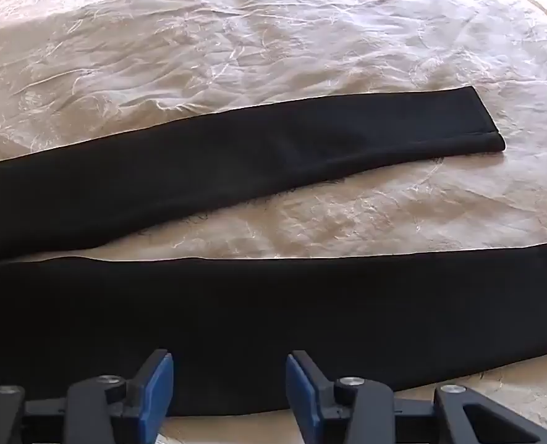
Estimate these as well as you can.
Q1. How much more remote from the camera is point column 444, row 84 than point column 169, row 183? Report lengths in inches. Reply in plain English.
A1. With point column 169, row 183 set to zero depth, point column 444, row 84 sits at 2.5 in.

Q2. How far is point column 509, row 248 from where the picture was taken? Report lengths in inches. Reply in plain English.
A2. Point column 509, row 248 sits 13.9 in from the camera.

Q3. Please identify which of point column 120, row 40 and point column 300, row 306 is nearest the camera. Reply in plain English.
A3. In this photo, of point column 120, row 40 and point column 300, row 306, the one closer to the camera is point column 300, row 306.

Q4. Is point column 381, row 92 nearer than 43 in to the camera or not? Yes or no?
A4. Yes.

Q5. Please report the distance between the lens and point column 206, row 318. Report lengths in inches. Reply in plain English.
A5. Point column 206, row 318 sits 13.4 in from the camera.

